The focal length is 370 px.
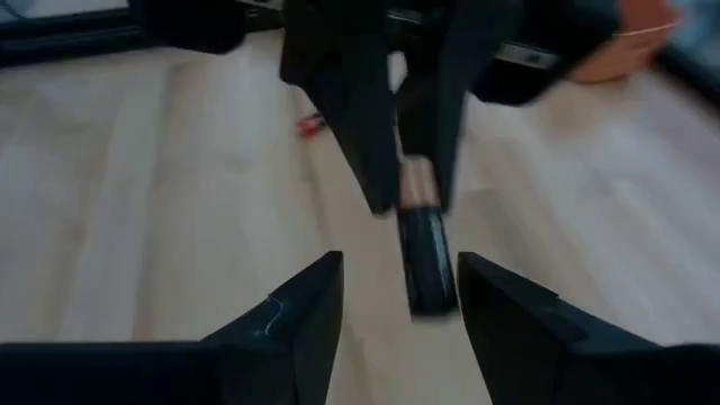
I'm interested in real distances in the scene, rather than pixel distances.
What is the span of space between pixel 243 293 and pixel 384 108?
0.18 m

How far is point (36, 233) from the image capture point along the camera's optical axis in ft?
0.92

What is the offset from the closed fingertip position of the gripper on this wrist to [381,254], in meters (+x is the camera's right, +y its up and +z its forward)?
(0.003, -0.017, 0.153)

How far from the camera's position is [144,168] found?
319 mm

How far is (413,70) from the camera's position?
0.14 metres

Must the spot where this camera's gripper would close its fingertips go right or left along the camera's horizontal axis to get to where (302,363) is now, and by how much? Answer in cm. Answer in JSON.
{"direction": "left", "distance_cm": 2.1}

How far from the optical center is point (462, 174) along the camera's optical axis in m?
0.31

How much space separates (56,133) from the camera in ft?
1.15

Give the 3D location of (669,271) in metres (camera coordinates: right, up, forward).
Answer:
(0.211, -0.046, 0.249)

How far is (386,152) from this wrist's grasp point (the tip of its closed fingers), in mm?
34

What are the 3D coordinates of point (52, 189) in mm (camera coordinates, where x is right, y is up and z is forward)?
(-263, 13, 306)

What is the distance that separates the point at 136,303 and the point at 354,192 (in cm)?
17.2

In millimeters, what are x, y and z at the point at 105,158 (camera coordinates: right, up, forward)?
(-234, 42, 327)

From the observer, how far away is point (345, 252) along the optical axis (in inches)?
10.39

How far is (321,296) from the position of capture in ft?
0.25

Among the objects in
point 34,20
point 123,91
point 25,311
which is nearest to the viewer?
point 25,311

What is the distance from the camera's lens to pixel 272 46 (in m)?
0.43

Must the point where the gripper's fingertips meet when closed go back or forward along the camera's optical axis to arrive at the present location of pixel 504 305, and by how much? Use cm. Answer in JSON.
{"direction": "back", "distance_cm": 3.3}

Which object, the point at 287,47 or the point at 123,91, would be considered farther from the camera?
the point at 123,91

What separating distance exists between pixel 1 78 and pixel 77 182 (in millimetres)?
222

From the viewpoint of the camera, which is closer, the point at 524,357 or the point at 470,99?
the point at 524,357

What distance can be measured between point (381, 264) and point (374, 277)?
0.01 meters

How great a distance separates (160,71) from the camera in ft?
1.34

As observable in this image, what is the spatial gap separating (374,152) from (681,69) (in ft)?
1.44

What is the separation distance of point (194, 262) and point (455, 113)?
22.0cm

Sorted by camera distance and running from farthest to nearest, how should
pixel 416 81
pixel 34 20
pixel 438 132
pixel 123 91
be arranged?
pixel 34 20 > pixel 123 91 > pixel 416 81 > pixel 438 132

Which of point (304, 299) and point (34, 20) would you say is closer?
point (304, 299)
